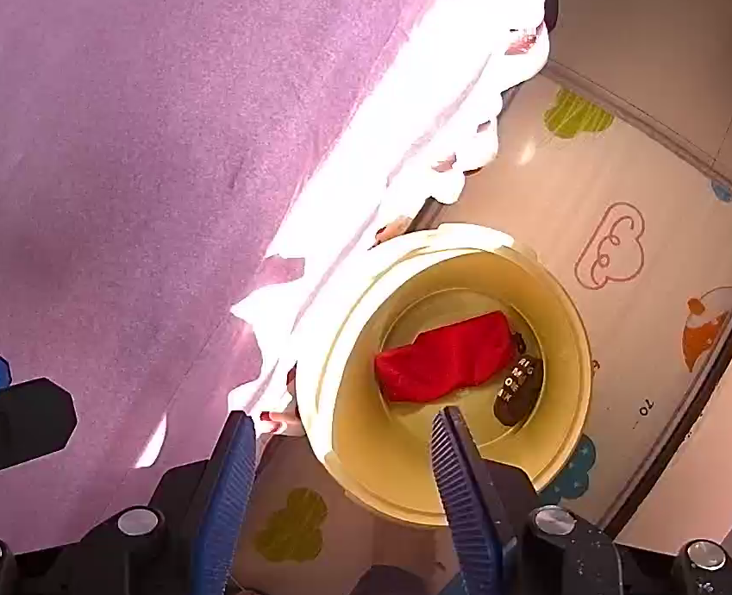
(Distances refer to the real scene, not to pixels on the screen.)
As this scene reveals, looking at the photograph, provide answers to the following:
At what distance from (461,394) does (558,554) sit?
0.660 meters

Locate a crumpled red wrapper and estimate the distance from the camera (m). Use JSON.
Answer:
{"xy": [447, 368], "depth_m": 0.713}

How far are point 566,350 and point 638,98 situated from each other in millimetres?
501

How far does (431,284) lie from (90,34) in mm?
517

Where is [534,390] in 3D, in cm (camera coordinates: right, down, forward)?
(23.1, 12.6, 69.1)

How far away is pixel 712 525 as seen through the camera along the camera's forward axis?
382mm

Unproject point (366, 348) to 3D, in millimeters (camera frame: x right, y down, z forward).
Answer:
(1, 68, 698)

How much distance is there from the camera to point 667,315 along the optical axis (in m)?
0.676

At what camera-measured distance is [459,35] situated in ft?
1.176

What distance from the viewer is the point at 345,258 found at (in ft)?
1.485

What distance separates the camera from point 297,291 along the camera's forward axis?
0.408 metres

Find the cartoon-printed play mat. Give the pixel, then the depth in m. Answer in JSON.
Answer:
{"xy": [628, 194], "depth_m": 0.711}

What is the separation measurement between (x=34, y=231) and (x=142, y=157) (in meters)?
0.101

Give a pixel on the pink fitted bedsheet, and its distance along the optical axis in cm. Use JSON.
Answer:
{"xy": [102, 99], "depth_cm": 30.2}

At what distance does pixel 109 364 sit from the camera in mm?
306

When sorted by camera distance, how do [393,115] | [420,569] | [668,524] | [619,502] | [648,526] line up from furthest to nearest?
[420,569]
[619,502]
[648,526]
[668,524]
[393,115]

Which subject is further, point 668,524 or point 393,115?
point 668,524

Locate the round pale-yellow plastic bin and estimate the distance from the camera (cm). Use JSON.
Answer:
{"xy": [559, 306], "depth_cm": 47.9}

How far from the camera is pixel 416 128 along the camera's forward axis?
39.6 centimetres

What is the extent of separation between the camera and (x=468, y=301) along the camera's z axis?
72.9 centimetres
